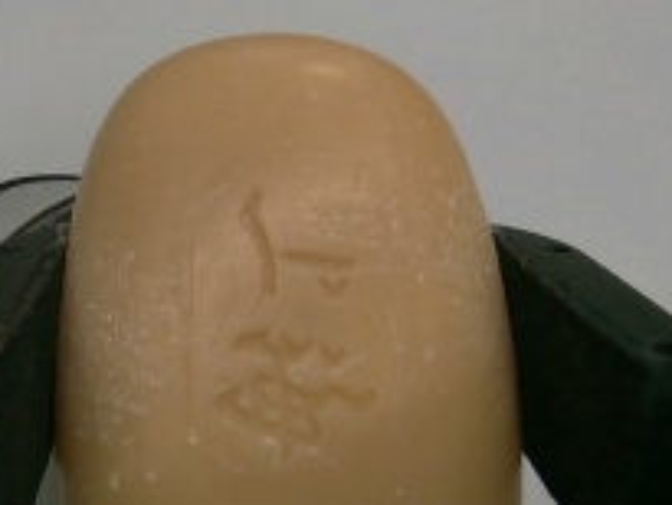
how far away is the tan oval soap bar at x=290, y=336 from the camera in this shot
(in cm) Return JSON. Answer: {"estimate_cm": 7.4}
The surface at x=594, y=391 vs the surface at x=86, y=142: is the first one nearer the camera? Return JSON. Answer: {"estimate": true}
Work out how far the surface at x=457, y=467 is from the surface at x=86, y=142. (in cm) Return JSON. Answer: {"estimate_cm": 18.1}
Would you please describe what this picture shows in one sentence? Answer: A smooth, tan, rounded object that looks like a bar of soap, with characters engraved on its surface, sits between two dark gripper fingers against a plain light grey background.
If I drew a straight line from the surface at x=139, y=145 to the tan oval soap bar at x=290, y=336, how long would it be in cm? Return JSON. Answer: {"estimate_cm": 3.0}
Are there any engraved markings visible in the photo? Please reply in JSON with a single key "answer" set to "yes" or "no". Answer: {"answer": "yes"}
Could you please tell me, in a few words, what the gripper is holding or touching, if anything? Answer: A tan, rounded bar, likely soap
